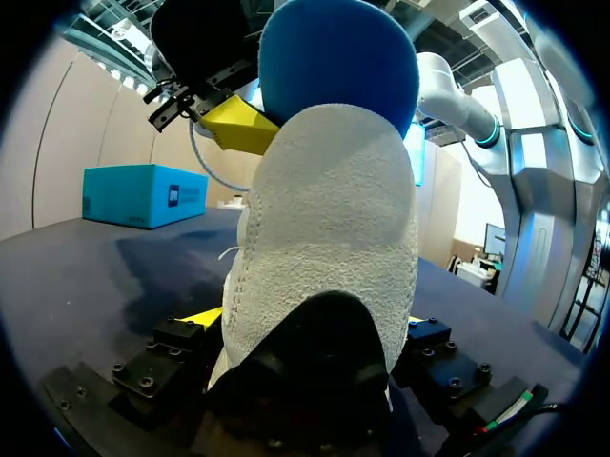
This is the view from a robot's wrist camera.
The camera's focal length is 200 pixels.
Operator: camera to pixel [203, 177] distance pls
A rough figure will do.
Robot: 62 cm
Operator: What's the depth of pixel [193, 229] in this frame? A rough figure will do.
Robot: 41 cm
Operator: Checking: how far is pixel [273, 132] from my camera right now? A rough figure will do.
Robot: 7 cm
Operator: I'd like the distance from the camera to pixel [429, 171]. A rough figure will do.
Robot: 209 cm
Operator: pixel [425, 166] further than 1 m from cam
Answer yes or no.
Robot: Yes
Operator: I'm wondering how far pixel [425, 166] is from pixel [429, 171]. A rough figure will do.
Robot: 10 cm
